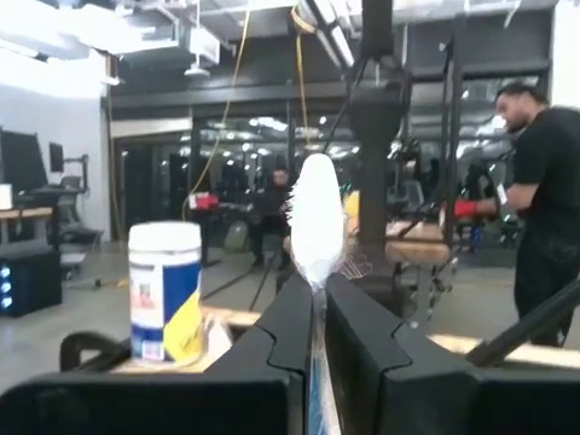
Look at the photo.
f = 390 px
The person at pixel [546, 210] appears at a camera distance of 6.2 ft.
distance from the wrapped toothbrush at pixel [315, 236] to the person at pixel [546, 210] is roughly 7.1 ft
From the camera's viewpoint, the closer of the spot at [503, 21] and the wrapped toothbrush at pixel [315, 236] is the wrapped toothbrush at pixel [315, 236].
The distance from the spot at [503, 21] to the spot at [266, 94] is 9.3 ft.
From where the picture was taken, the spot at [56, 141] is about 14.2 ft away.
